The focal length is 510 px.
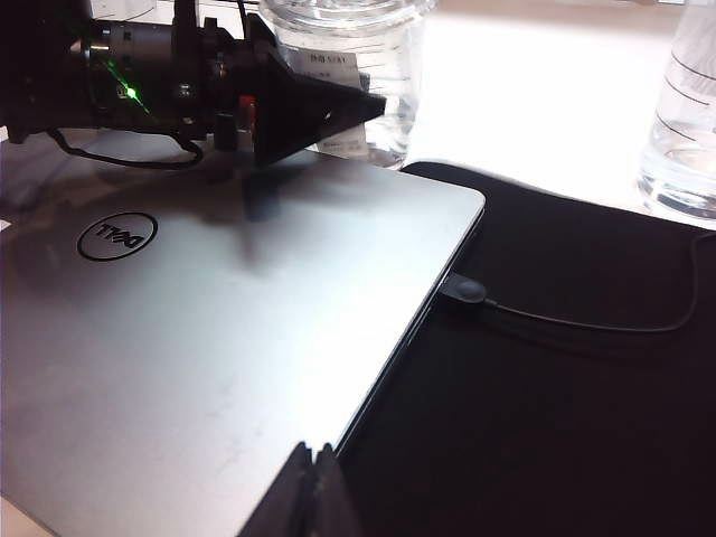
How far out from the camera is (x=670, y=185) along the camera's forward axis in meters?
0.28

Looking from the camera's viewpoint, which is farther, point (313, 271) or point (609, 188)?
point (609, 188)

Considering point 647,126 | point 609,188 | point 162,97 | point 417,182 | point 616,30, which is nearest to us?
point 162,97

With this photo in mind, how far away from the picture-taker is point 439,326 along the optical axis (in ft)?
0.75

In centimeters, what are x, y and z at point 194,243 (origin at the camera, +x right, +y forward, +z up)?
(-8.5, 25.5, 1.2)

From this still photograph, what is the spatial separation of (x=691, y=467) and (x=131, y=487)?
190 millimetres

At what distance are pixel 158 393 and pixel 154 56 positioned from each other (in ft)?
0.51

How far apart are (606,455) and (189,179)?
0.25m

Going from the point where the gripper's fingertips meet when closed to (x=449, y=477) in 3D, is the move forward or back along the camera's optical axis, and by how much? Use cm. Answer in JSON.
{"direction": "forward", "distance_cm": 8.3}

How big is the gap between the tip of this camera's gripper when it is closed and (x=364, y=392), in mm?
92

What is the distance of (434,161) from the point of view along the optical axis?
343mm

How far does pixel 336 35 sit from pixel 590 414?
0.686 feet

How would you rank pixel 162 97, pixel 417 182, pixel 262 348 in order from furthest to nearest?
pixel 417 182
pixel 162 97
pixel 262 348

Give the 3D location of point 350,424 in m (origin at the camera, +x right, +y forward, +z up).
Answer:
(-0.005, 0.179, -0.055)

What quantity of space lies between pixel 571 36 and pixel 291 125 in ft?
1.18

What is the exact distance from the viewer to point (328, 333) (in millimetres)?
208

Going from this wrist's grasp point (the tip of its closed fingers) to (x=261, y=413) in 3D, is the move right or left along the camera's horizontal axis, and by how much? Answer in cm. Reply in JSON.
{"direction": "left", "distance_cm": 2.8}

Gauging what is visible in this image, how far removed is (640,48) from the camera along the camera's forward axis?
464mm

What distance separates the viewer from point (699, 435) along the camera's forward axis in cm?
18.5

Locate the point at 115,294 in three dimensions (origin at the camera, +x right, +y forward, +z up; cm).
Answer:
(-11.2, 23.1, -1.3)

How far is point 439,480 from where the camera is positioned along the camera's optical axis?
0.582 feet

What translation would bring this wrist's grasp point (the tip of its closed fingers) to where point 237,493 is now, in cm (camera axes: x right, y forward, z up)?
(-3.1, 6.7, -3.5)

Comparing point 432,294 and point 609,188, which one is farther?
point 609,188

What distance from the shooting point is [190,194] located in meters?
0.29

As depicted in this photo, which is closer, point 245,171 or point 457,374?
point 457,374

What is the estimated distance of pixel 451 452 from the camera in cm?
18.5

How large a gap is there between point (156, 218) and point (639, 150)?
30.7cm
